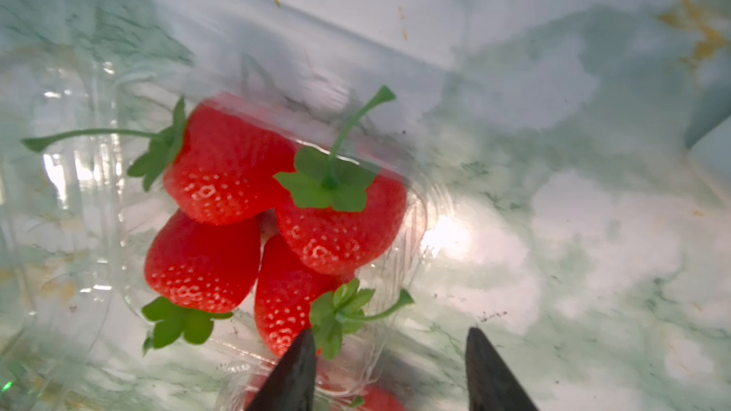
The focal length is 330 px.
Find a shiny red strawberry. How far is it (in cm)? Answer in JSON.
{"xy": [201, 265], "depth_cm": 11.1}
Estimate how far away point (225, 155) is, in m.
0.10
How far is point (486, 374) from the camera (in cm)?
7.6
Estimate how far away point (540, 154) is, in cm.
11.0
